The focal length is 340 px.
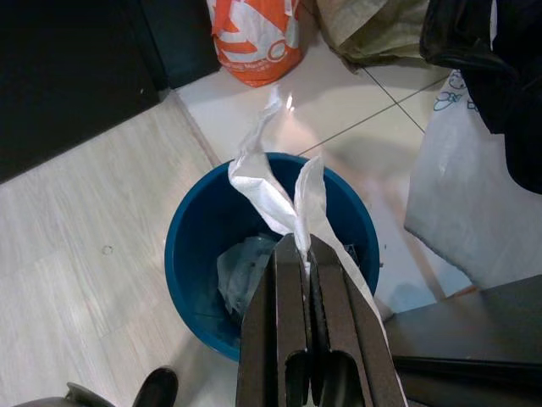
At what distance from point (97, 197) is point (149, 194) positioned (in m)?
0.12

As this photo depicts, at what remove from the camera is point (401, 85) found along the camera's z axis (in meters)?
0.95

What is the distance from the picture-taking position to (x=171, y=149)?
33.88 inches

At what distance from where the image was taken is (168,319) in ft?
2.29

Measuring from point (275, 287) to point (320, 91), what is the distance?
3.031 feet

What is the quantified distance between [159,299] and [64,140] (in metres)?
0.46

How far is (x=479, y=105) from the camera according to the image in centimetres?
41.6

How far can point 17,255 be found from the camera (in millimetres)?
753

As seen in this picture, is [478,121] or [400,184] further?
[400,184]

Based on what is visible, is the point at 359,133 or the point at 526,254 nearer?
the point at 526,254

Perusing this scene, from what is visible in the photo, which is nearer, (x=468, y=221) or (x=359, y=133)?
(x=468, y=221)

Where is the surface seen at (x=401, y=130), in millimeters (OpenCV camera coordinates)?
(336, -181, 890)

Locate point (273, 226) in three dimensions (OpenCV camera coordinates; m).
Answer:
(0.001, 0.009, 0.117)

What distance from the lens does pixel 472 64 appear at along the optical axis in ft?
1.19

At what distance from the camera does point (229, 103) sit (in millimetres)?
918

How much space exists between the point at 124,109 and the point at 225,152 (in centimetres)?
27.8

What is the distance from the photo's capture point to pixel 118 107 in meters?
0.85

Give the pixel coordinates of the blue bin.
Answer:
[196,254]
